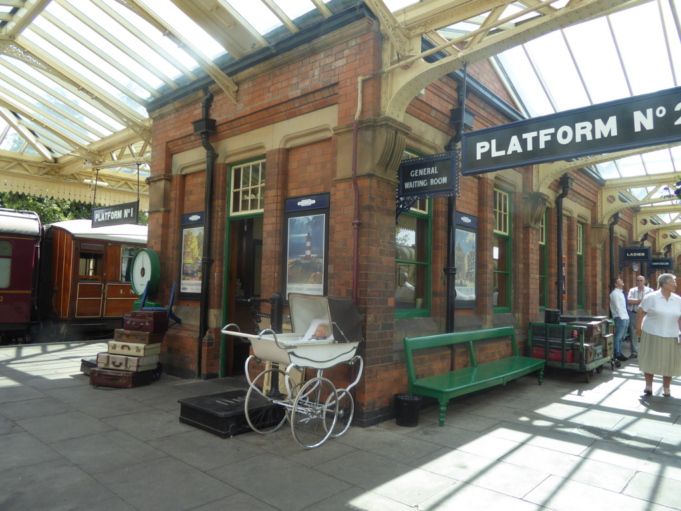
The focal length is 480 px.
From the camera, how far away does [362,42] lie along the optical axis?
19.7 feet

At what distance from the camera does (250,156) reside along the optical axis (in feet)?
25.4

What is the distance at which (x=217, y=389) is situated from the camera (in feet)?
23.6

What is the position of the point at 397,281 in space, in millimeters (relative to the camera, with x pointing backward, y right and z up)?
(-6742, 801, -361)

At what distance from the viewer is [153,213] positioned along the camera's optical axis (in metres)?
9.22

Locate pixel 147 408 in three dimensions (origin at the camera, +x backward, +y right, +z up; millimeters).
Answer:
(-6121, -2470, -1960)

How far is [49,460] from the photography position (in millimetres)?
4309

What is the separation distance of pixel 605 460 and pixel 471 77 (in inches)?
230

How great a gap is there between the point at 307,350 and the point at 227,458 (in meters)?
1.23

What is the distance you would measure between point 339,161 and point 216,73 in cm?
293

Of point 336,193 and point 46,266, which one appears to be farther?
point 46,266

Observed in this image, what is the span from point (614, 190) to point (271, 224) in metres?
11.8

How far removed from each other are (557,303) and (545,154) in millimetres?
7580

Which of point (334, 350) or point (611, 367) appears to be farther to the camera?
point (611, 367)

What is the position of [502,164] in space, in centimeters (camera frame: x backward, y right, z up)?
(-507, 171, 97)

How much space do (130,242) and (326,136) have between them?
357 inches

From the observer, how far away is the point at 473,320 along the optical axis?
7996mm

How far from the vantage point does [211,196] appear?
8.11 meters

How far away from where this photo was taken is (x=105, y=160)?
13773mm

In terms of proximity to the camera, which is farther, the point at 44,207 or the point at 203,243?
the point at 44,207

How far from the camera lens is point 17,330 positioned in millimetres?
11453

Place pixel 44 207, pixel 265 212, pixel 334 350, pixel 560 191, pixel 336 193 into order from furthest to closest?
pixel 44 207
pixel 560 191
pixel 265 212
pixel 336 193
pixel 334 350

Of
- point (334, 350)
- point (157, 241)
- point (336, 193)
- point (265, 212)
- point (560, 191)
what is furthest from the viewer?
point (560, 191)
